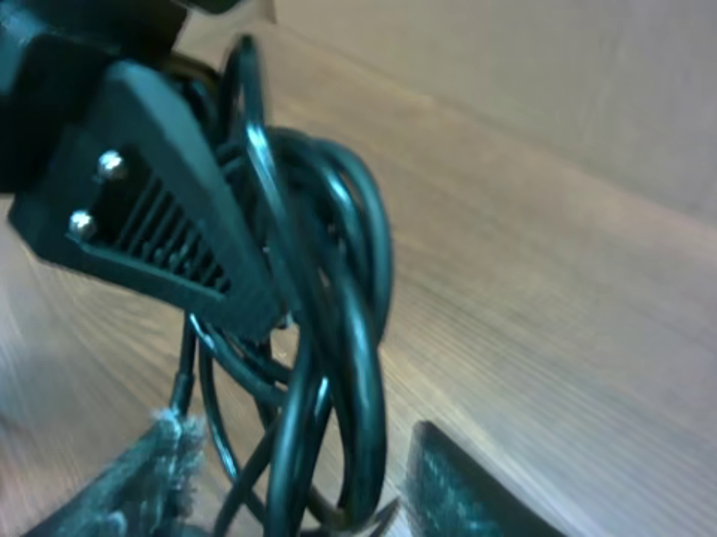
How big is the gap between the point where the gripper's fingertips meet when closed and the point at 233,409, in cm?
37.0

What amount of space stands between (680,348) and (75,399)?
22.47 inches

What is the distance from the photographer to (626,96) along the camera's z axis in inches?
22.62

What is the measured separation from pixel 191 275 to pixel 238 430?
324 mm

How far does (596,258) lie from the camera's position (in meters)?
0.549

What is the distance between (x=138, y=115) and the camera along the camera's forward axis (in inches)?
4.75

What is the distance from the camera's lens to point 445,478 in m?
0.076

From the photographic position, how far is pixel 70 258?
0.449 feet

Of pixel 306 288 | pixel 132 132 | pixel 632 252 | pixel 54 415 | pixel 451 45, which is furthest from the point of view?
pixel 451 45

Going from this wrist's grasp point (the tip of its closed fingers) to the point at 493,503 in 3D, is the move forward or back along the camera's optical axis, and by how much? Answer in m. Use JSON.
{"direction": "back", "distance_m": 0.029}

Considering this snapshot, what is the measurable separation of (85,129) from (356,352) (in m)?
0.097

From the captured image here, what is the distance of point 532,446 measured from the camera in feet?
1.356

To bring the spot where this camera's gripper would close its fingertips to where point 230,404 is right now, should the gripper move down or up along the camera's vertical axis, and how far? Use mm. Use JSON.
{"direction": "down", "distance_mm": 92}

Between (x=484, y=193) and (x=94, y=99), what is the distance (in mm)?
555

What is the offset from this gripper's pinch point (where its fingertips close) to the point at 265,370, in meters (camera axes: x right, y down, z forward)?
(-0.017, -0.004, 0.046)

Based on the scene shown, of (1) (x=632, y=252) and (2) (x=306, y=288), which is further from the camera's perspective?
(1) (x=632, y=252)

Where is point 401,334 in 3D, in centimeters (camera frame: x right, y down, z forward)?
(4.1, 6.6, 48.8)

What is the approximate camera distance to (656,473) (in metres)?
0.400

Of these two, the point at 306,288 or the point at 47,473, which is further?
the point at 47,473

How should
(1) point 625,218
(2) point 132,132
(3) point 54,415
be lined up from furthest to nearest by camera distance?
(1) point 625,218 > (3) point 54,415 > (2) point 132,132

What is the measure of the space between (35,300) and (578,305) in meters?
0.594

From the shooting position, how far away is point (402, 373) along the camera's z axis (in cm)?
45.9

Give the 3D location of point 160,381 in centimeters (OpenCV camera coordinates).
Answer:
(-19.3, 11.0, 45.6)

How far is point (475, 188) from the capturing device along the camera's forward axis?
63.1 centimetres

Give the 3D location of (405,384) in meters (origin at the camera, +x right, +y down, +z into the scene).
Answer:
(0.042, 0.106, 0.452)

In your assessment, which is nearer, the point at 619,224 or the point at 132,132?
the point at 132,132

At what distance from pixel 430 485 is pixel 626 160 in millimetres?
634
